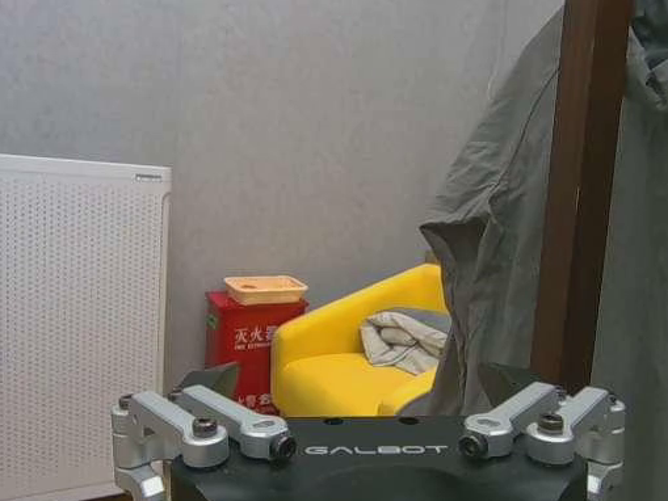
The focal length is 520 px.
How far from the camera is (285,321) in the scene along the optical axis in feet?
6.32

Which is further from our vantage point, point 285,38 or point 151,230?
point 285,38

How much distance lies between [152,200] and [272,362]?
0.73 meters

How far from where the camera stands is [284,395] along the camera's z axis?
180.3 cm

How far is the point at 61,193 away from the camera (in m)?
1.43

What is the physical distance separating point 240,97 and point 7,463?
4.615 feet

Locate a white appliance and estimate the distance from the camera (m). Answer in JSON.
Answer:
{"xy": [49, 324], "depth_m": 1.460}

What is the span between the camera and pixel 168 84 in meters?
1.81

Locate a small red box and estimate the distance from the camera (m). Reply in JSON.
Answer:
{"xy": [252, 340], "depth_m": 1.875}

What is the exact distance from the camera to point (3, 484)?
1.47 metres

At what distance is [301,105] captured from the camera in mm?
2065

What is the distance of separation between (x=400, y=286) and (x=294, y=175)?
0.62 metres

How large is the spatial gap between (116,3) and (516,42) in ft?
5.54

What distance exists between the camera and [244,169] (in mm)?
1990

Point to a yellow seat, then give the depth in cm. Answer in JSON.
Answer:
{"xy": [352, 365], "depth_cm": 179.7}

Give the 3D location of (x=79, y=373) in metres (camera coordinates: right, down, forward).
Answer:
(-0.753, 0.363, 1.519)

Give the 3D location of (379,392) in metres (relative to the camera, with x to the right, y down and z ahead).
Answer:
(0.140, 0.434, 1.575)

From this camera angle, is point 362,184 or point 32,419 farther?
point 362,184

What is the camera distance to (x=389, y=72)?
223.9 centimetres
